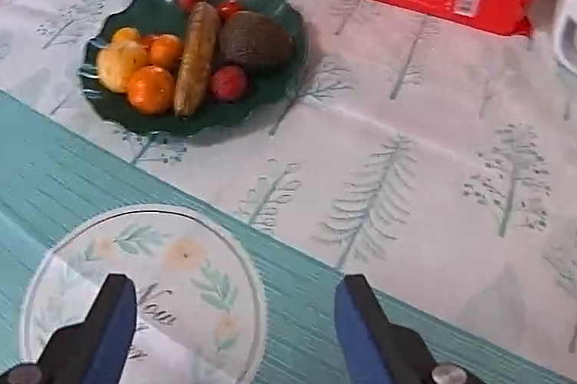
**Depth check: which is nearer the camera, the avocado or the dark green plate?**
the avocado

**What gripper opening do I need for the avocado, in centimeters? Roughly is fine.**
7 centimetres

